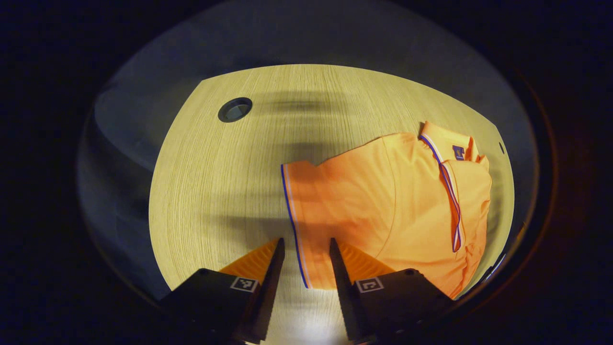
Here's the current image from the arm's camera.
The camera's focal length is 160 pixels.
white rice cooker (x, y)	not in the image
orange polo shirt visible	yes
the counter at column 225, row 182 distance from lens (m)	0.157
